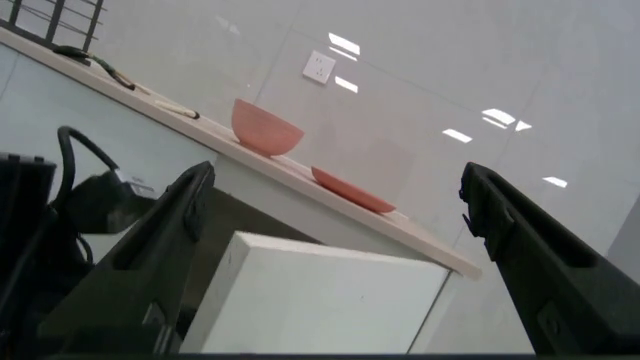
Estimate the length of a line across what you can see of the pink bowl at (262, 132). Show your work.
Real size ≈ 12.2 cm
Endpoints: (232, 118), (293, 146)
Size in the image = √((293 - 232)² + (146 - 118)²) = 67 px
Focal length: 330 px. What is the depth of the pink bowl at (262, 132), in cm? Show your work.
Depth = focal length × real size / size in the image = 330 × 12.2 / 67 = 60.1 cm
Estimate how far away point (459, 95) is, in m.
1.029
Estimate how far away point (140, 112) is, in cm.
51.3
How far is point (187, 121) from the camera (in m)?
0.505
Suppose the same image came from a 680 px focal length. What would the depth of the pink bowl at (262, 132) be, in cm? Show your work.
Depth = focal length × real size / size in the image = 680 × 12.2 / 67 = 123.8 cm
